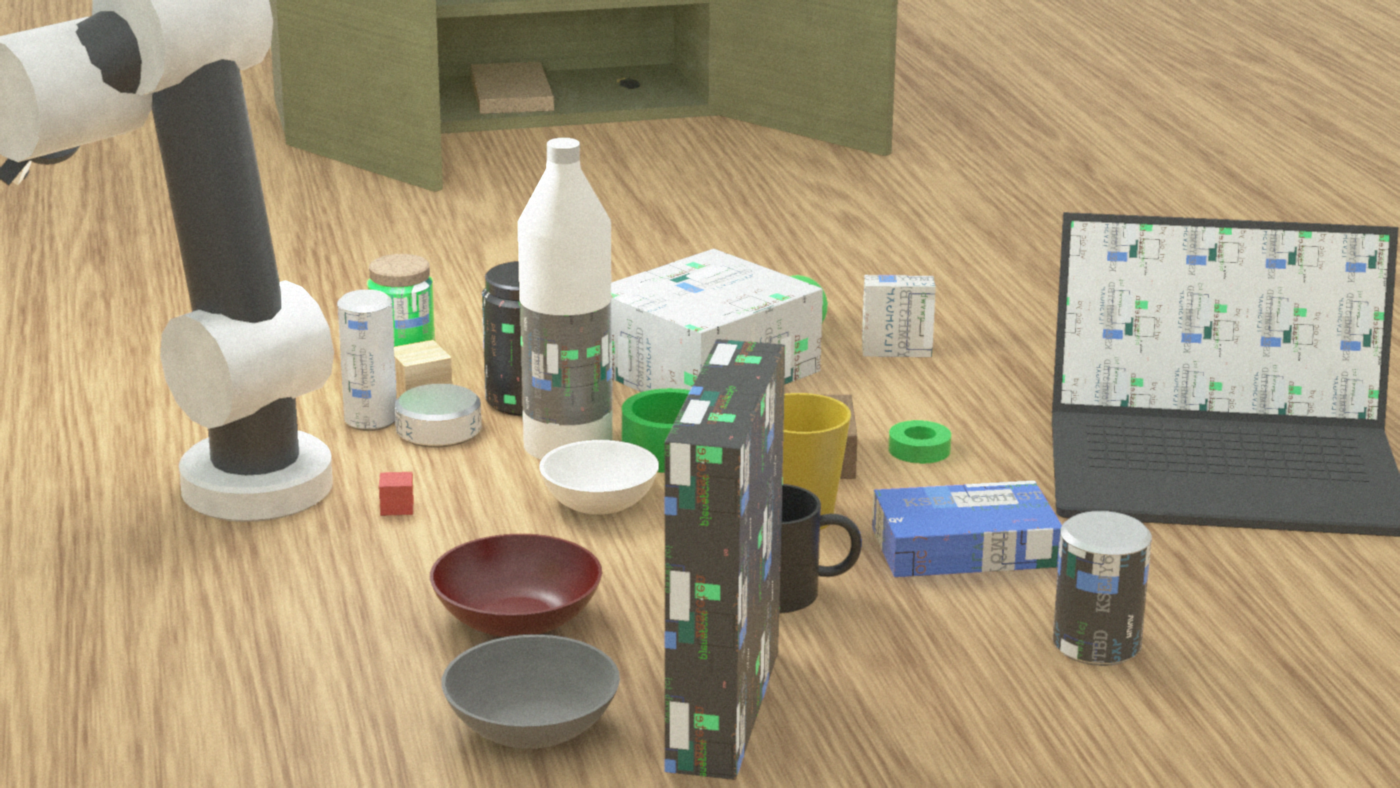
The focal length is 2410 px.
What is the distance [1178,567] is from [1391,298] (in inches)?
16.91

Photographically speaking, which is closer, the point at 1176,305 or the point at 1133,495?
the point at 1133,495

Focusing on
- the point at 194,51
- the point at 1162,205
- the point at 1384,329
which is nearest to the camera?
the point at 194,51

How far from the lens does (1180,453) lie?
234.5 cm

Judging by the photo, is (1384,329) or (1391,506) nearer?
(1391,506)

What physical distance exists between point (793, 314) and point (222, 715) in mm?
824

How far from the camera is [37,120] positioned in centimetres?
205.9

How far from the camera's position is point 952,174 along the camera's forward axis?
315.6 centimetres

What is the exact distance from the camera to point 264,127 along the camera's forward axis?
10.894ft

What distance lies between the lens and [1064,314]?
2427mm

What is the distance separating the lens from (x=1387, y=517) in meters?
2.224

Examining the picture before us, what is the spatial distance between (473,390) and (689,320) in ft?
0.806

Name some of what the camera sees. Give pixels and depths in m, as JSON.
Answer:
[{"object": "box", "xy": [898, 316], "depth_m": 2.574}]

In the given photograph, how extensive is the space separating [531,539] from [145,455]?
0.469 meters

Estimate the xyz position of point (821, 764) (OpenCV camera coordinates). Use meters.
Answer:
(0.094, 0.285, 1.856)

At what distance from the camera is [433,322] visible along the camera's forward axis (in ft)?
8.268

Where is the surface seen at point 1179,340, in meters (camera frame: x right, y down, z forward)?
(0.481, -0.054, 2.417)

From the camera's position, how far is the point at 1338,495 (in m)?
2.265
